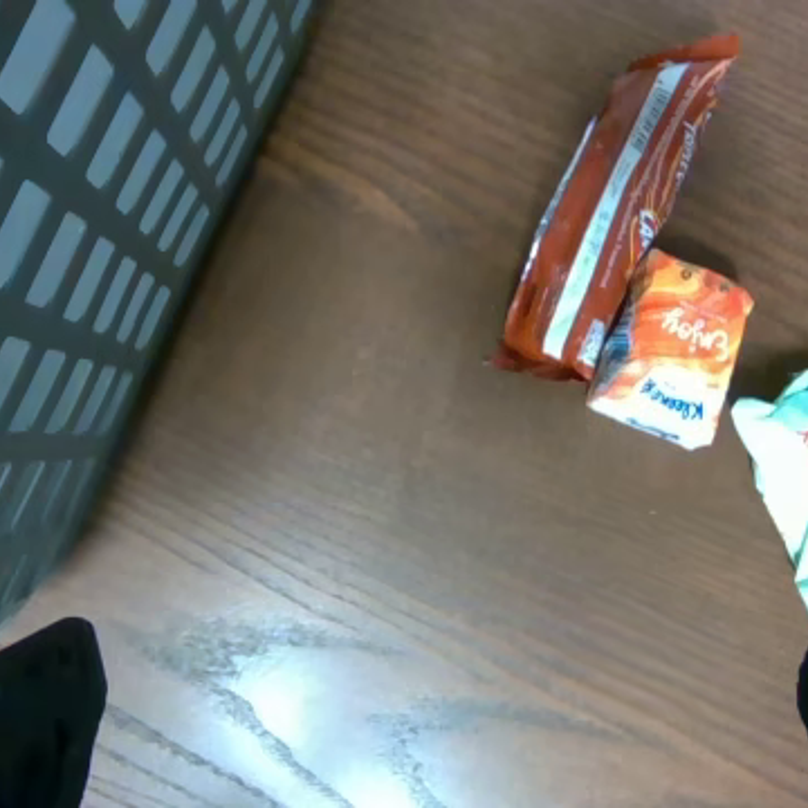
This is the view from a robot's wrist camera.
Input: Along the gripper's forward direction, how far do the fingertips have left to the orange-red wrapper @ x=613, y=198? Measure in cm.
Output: 24.9 centimeters
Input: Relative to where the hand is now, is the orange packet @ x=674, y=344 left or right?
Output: right
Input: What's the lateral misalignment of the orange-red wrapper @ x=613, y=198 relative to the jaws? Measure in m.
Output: 0.071 meters right
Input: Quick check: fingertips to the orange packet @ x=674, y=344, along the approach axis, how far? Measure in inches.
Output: 8.5 inches
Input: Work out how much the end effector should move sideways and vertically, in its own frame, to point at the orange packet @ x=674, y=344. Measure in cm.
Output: 9.5 centimeters right and 3.9 centimeters down
